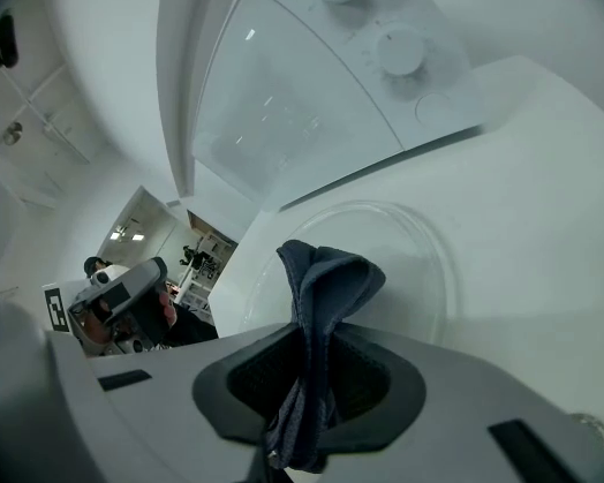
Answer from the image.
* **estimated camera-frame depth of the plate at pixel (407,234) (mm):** 136
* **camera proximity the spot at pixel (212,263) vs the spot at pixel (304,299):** spot at pixel (304,299)
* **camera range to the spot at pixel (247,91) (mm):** 175
